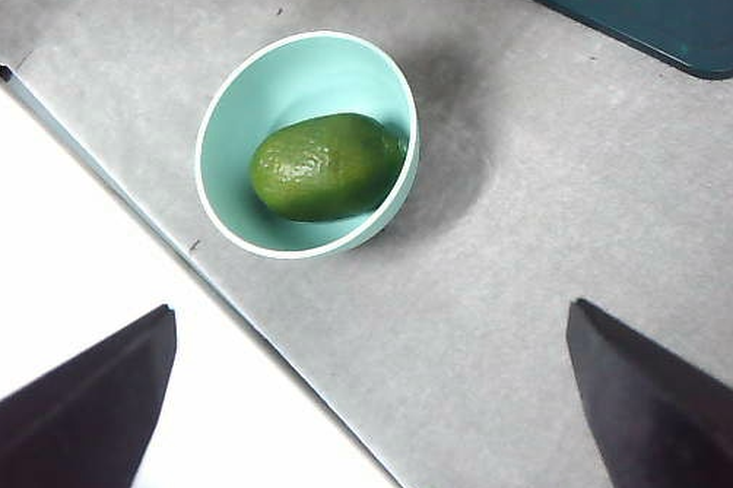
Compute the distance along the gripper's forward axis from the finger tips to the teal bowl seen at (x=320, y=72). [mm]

Roughly 258 mm.

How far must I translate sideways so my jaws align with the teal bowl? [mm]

29 mm left.

